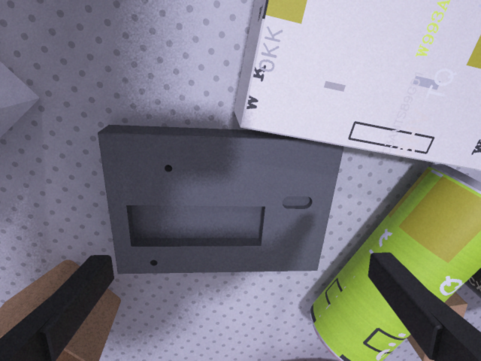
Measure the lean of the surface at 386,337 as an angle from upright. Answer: 82°.
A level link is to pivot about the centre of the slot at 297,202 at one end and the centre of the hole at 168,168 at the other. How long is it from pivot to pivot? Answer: 7.5 cm.
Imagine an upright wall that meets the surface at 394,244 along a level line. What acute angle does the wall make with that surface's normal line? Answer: 75°.
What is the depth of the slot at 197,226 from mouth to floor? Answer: 0.9 cm.
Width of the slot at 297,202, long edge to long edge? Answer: 0.8 cm.
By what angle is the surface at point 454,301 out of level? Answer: 89°.
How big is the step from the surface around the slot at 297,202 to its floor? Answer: 0.4 cm.
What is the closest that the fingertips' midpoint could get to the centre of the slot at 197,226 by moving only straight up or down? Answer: 3.0 cm.
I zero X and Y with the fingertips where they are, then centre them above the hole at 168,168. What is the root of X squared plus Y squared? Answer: 3.6 cm.
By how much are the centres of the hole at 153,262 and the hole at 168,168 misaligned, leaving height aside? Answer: 6.3 cm.
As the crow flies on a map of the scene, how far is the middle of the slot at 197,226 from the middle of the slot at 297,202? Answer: 6.0 cm.
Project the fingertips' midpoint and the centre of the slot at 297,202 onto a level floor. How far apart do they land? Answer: 4.0 cm.
